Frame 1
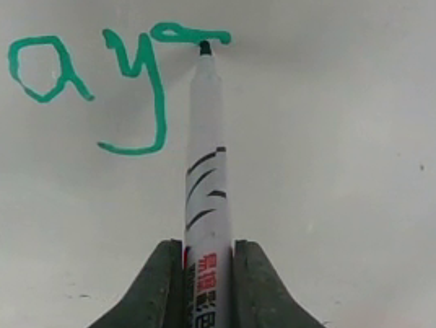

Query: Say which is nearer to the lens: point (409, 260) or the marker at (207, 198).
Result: the marker at (207, 198)
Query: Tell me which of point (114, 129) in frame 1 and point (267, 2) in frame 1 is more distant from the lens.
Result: point (114, 129) in frame 1
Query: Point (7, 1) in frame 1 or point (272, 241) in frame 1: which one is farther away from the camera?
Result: point (272, 241) in frame 1
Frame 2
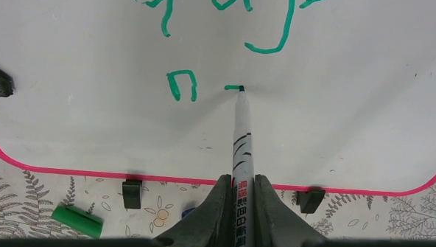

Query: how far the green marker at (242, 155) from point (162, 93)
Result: approx. 7.1 cm
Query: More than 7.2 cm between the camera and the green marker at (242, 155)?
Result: yep
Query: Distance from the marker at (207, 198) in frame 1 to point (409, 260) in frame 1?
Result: approx. 14.3 cm
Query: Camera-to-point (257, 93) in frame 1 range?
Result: approx. 20.0 cm
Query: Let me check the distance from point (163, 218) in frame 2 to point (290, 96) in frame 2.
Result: approx. 16.3 cm
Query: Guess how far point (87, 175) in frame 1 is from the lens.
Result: approx. 22.6 cm
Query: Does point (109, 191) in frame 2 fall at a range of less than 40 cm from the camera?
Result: yep
